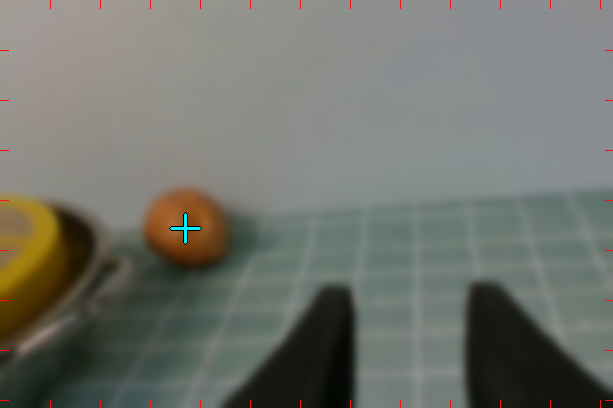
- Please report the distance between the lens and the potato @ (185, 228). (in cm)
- 52.9 cm
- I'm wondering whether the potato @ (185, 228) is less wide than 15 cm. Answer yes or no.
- yes
